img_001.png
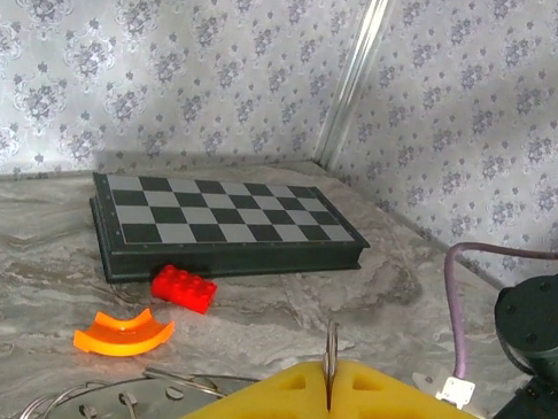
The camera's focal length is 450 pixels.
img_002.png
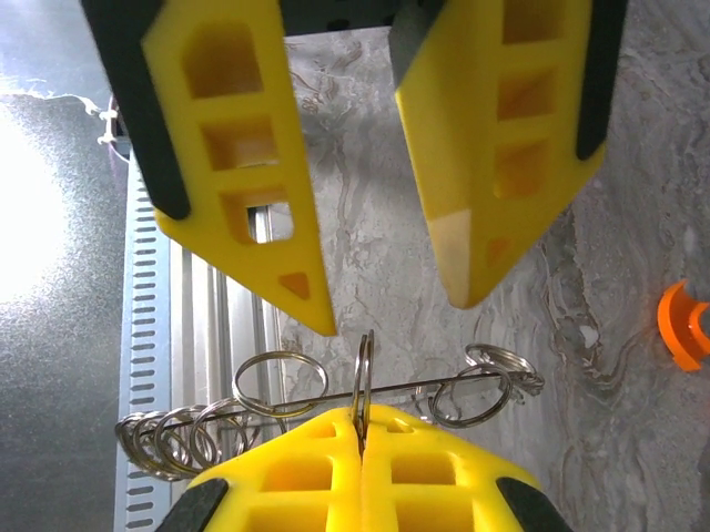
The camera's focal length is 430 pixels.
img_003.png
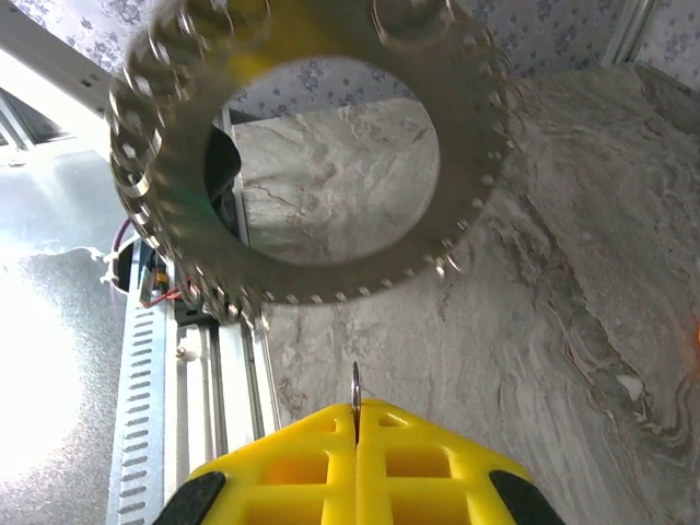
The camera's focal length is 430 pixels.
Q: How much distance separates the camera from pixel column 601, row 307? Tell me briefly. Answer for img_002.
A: Around 42.6 centimetres.
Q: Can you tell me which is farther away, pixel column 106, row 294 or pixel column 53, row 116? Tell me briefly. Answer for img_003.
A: The farther one is pixel column 106, row 294.
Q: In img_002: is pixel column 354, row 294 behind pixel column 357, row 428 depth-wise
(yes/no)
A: yes
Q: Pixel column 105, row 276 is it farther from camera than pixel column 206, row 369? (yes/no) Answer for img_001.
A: yes
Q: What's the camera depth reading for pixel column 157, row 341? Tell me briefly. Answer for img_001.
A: The depth is 43.9 centimetres.
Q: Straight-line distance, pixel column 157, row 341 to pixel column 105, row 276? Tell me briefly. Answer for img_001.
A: 11.8 centimetres or so.
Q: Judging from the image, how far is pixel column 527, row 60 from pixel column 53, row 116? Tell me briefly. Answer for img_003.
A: About 74.5 centimetres, straight-line.
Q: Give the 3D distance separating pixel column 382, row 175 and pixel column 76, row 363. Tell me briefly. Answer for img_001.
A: Just about 73.6 centimetres.
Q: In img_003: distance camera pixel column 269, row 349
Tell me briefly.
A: About 39.0 centimetres from the camera.
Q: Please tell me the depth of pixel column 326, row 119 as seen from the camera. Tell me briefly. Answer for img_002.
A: Approximately 47.0 centimetres.
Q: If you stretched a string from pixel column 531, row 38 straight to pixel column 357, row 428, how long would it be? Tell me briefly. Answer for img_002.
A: It comes to 7.5 centimetres.
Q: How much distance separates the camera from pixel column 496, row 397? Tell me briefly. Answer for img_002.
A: It's roughly 38.0 centimetres from the lens.
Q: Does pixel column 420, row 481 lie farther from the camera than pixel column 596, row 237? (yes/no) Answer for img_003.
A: no
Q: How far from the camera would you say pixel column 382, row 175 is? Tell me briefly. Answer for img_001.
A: About 98.3 centimetres from the camera.
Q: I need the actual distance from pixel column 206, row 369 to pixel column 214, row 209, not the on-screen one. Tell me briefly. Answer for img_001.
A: 24.2 centimetres or so.
